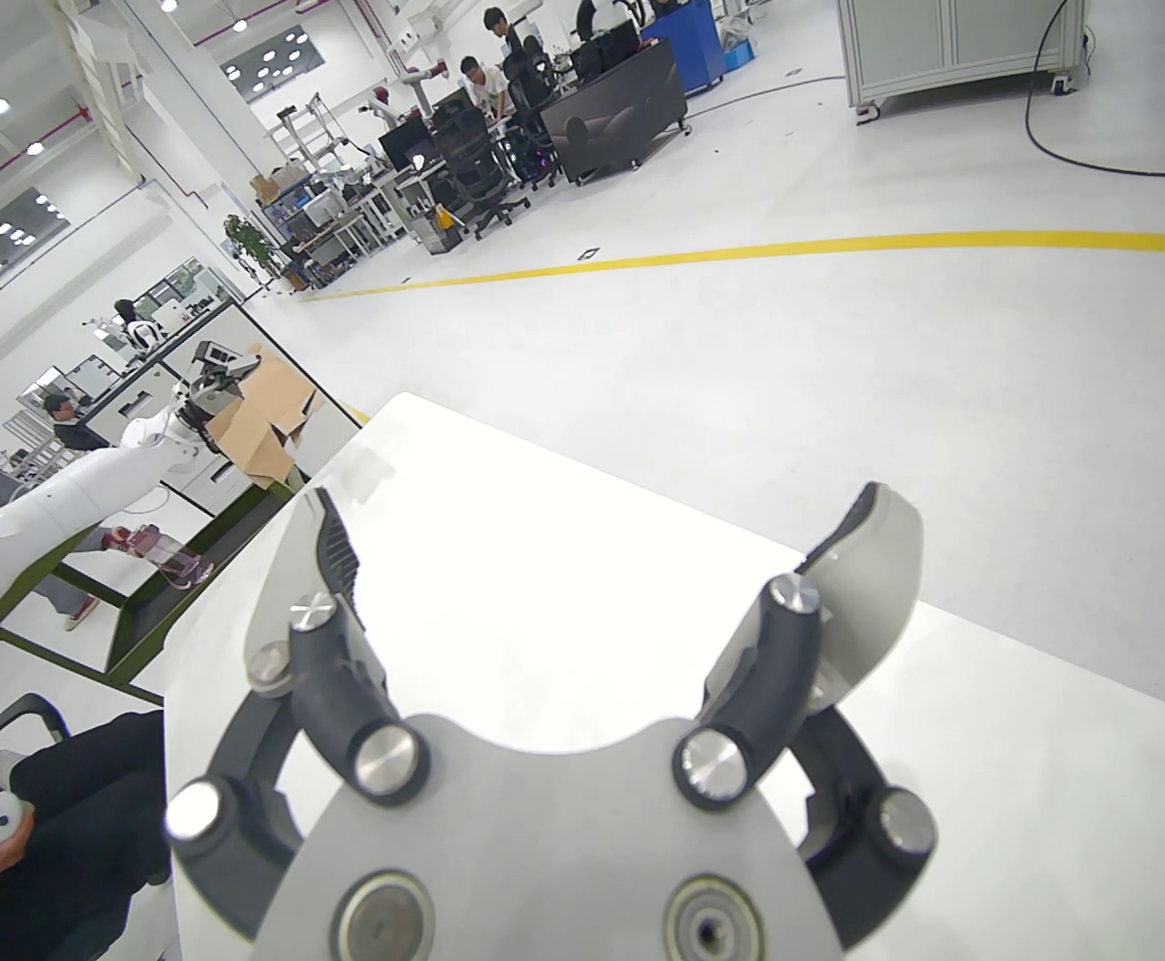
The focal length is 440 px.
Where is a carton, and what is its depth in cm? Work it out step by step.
Location: (252, 431)
Opposite edges: (239, 467), (294, 369)
Apparent size = √((294 - 239)² + (467 - 369)²) = 112 px
True size ≈ 17.3 cm
Distance from the camera = focal length · true size / apparent size = 440 · 17.3 / 112 = 68.0 cm
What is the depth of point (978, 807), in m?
0.19
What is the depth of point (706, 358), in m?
1.52
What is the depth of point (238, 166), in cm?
411.2
